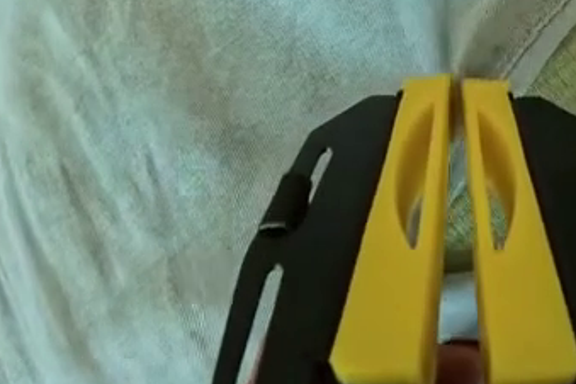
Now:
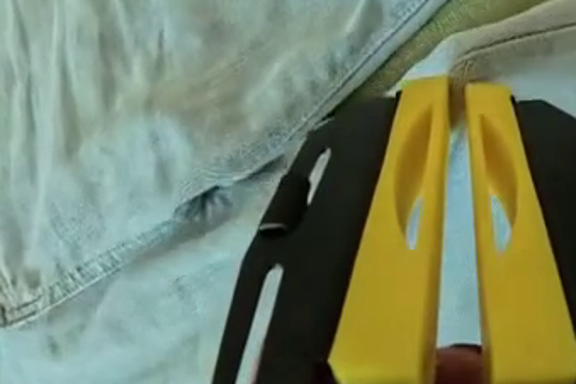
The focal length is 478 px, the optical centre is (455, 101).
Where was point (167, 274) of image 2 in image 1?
out of view
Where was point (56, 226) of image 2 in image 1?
out of view
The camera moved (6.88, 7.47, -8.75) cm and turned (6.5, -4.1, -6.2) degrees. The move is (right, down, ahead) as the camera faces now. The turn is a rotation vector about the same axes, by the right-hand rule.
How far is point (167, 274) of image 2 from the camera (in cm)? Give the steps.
Same point in image 1: out of view, so can't triangulate
Estimated depth: about 23.1 cm
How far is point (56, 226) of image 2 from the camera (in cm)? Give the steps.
Same point in image 1: out of view, so can't triangulate
Estimated depth: about 22.6 cm
